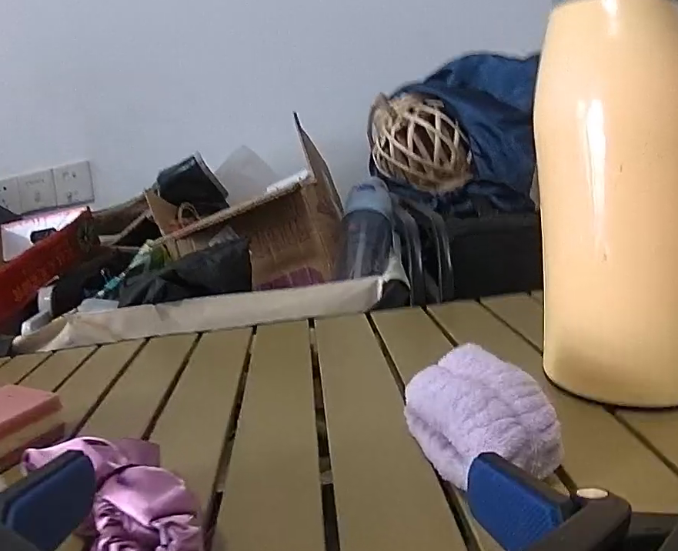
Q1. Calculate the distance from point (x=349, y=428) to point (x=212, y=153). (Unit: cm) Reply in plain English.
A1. Between point (x=349, y=428) and point (x=212, y=153), the distance is 89.4 cm.

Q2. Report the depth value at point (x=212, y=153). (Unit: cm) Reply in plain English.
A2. Point (x=212, y=153) has a depth from the camera of 113.1 cm.

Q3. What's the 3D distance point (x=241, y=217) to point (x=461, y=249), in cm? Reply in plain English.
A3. A string stretched from point (x=241, y=217) to point (x=461, y=249) would measure 29.4 cm.

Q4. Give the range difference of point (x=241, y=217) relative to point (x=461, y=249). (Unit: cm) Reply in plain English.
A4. Taking point (x=461, y=249) as the reference, point (x=241, y=217) is farther away by 11.2 cm.

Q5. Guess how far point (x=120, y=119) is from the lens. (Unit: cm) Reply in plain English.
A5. Point (x=120, y=119) has a depth from the camera of 110.1 cm.

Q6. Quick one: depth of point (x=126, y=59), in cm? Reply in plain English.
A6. Point (x=126, y=59) appears at a camera distance of 107.7 cm.

